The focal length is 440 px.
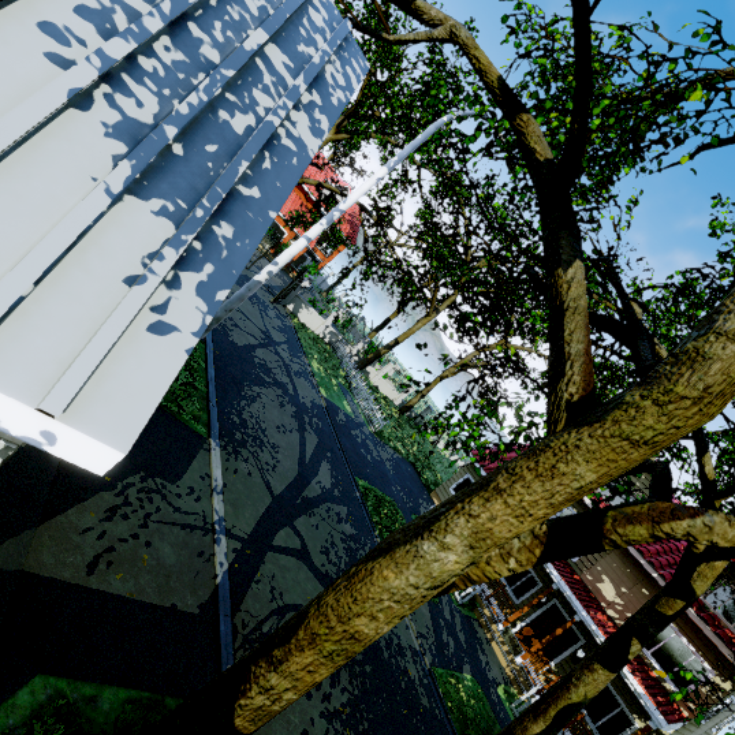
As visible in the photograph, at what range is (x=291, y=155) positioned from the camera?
381 centimetres

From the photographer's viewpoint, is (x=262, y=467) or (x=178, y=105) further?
(x=262, y=467)

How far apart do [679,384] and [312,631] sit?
3.25 meters

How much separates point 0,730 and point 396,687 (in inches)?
309

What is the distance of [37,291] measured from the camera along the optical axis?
231 cm

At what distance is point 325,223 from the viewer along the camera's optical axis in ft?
34.8

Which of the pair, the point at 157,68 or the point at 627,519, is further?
the point at 627,519

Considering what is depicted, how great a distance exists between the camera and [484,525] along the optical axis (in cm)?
315

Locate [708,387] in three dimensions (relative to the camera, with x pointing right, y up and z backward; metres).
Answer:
(2.29, -0.13, -2.87)

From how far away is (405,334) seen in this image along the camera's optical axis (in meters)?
31.7

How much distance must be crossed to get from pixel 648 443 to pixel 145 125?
3949mm

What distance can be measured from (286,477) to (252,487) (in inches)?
72.3

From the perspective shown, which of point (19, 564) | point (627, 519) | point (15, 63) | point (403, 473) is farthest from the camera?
point (403, 473)

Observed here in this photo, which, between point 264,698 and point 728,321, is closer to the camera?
point 728,321

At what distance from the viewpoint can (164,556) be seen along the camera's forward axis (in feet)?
22.6

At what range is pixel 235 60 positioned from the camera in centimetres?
337

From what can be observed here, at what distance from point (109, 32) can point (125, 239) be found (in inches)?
52.0

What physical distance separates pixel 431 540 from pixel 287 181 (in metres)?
3.14

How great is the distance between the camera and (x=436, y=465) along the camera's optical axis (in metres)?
33.0

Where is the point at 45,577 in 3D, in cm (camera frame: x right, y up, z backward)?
(-369, -240, -521)

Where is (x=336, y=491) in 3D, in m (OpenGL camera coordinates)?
(-0.99, -4.04, -14.53)

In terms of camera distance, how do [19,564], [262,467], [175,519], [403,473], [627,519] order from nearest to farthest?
[627,519] → [19,564] → [175,519] → [262,467] → [403,473]

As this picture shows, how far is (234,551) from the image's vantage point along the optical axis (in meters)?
8.42
